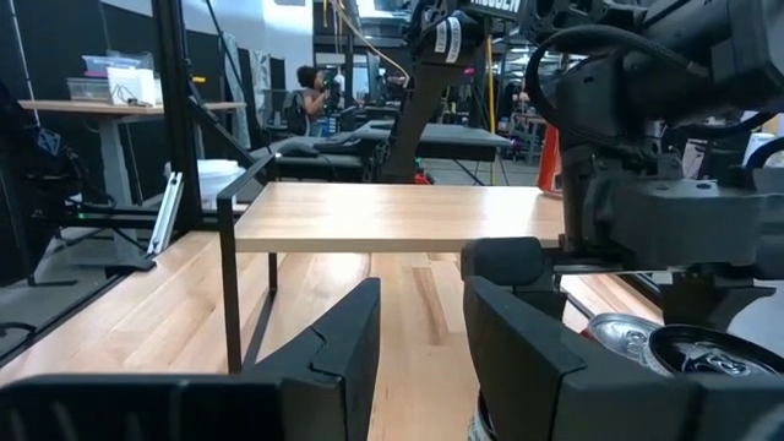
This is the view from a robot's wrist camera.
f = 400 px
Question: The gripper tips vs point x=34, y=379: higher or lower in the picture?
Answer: The gripper tips are higher in the picture.

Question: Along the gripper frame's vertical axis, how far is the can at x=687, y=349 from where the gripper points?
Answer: Move 5.7 centimeters down.

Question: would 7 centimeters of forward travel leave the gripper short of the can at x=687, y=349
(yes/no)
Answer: no

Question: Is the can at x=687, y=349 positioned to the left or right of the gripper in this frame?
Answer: From what I can see, right.

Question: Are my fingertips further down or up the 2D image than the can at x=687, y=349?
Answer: The fingertips are further up in the 2D image.

